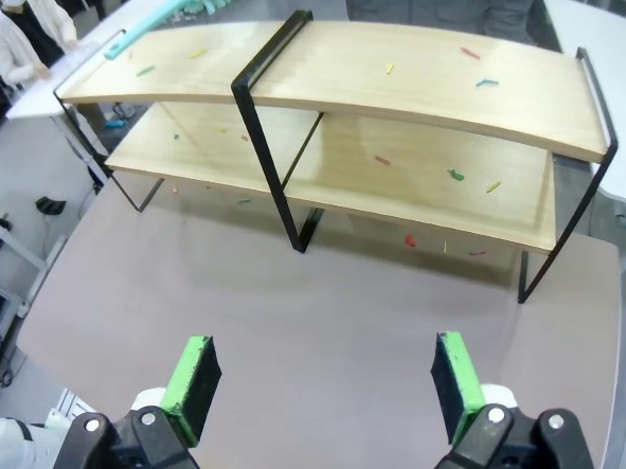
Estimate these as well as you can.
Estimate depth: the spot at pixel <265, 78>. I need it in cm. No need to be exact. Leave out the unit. 42
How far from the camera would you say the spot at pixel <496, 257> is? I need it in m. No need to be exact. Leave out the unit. 0.61
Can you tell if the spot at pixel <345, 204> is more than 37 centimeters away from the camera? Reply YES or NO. YES
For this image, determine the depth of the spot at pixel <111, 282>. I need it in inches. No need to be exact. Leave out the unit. 29
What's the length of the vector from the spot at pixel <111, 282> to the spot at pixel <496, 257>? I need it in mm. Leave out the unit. 753
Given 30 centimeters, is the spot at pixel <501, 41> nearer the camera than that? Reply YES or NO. NO
